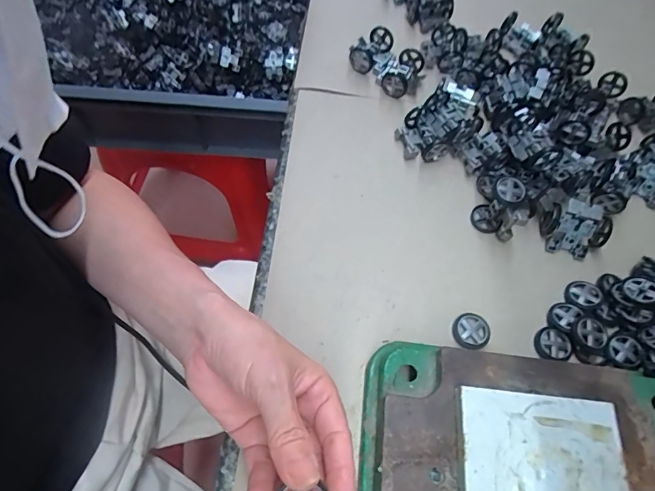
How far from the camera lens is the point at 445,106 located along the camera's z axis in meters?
0.40

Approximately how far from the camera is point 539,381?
27.0 centimetres

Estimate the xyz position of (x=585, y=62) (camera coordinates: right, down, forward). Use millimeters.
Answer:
(272, -193, 446)

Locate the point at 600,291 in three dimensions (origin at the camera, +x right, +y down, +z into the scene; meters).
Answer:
(0.220, 0.037, 0.338)

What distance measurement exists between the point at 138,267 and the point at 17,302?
5.44 inches

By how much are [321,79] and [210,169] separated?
39.7cm

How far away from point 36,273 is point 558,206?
441mm

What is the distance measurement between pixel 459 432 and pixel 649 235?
270 millimetres

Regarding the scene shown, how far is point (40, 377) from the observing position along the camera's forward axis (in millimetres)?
341

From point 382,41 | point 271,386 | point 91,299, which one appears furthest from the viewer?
point 382,41

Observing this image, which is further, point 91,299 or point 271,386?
point 91,299

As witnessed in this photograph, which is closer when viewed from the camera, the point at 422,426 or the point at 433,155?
the point at 422,426

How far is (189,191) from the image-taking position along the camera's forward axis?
0.79 m

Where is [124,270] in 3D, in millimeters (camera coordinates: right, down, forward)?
(-144, 18, 296)

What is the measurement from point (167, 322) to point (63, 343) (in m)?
0.15

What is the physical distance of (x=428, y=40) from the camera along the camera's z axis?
46.8 cm

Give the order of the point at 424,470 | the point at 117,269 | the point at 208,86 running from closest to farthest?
the point at 424,470
the point at 117,269
the point at 208,86

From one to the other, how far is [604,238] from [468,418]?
21.6 cm

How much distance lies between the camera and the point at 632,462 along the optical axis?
0.25 m

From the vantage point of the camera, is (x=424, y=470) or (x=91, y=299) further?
(x=91, y=299)

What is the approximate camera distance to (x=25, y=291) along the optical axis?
347 millimetres

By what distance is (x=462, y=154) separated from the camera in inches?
15.73

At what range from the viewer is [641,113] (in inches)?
17.10
